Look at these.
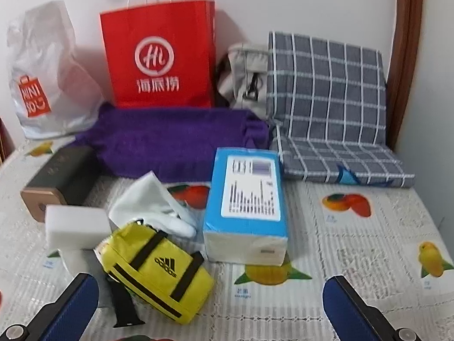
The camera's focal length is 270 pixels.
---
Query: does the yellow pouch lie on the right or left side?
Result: left
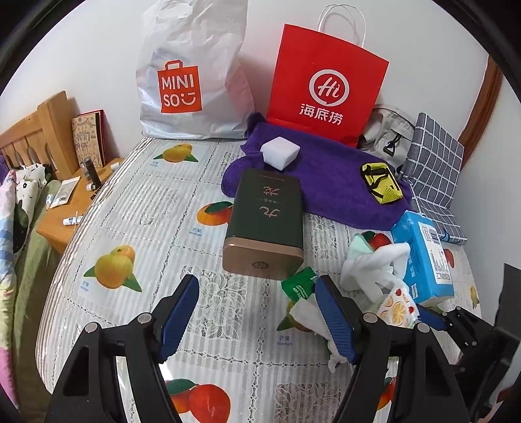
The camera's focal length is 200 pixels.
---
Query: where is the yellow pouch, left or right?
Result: right
